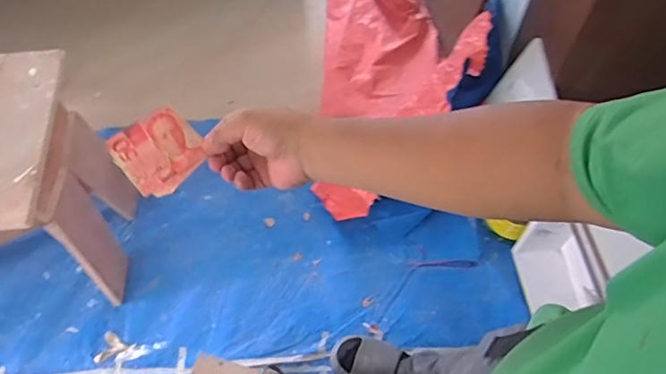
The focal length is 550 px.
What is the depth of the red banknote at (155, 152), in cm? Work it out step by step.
Opposite edges: (126, 176), (188, 123)
Physical span: about 8.1 cm
Apparent span = sqrt((188 - 126)^2 + (176 - 123)^2) = 82 px
Distance = focal length * physical span / apparent span = 550 * 8.1 / 82 = 54.3 cm
